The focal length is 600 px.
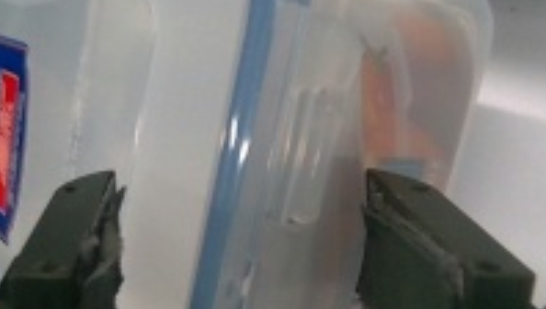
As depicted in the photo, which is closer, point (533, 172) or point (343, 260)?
point (343, 260)

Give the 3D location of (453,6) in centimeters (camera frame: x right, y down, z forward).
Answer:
(3.8, -3.1, 13.7)

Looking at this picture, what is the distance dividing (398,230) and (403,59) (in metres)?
0.041

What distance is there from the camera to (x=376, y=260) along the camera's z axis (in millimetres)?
99

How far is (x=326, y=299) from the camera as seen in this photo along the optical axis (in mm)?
110

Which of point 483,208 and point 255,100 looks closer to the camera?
point 255,100

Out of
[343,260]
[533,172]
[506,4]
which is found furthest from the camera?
[506,4]

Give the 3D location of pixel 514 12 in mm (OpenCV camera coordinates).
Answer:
(63, -37, 171)

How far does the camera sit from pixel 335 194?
101 millimetres

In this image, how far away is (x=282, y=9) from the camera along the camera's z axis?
8.7 cm

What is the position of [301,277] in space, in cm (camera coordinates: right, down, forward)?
(0.4, 2.0, 10.0)

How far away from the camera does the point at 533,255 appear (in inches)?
5.65

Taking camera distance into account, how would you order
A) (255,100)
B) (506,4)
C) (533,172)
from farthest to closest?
1. (506,4)
2. (533,172)
3. (255,100)

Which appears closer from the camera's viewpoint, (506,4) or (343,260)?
(343,260)

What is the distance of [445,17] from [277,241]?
0.067 m

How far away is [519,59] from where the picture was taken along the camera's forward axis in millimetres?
165

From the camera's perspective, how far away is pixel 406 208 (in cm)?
9.3

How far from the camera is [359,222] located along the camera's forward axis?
111 millimetres

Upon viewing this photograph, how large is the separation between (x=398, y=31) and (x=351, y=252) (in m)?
0.042

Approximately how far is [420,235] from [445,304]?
1.2cm

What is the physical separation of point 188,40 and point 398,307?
59 mm

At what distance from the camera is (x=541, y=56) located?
0.531 ft

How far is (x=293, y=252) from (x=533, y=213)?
0.076 m
